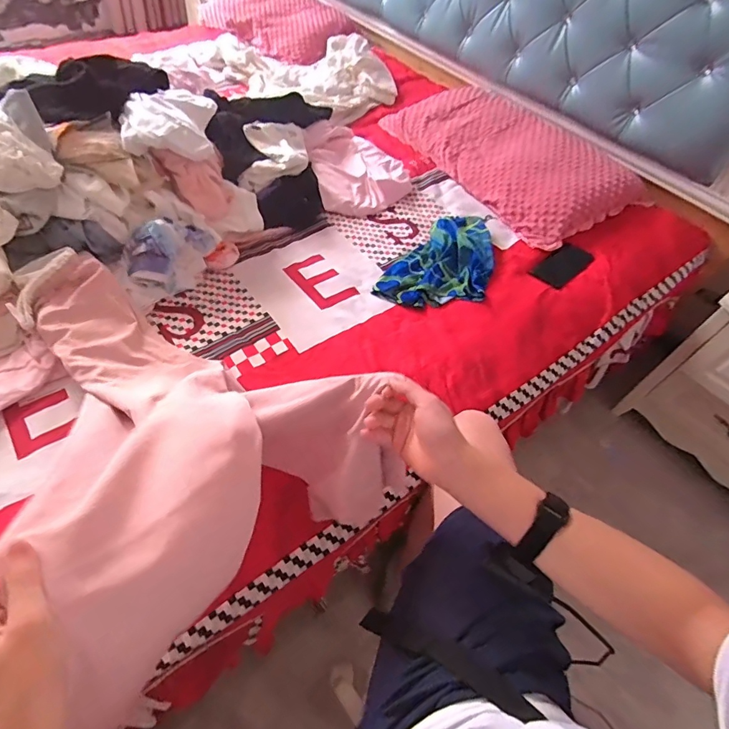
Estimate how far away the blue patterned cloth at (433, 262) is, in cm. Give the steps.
Edge pixels: (382, 273), (492, 273)
True size ≈ 25.6 cm
Apparent size = 492 - 382 = 110 px
Focal length ≈ 460 px
Distance from the camera = focal length · true size / apparent size = 460 · 25.6 / 110 = 107.1 cm
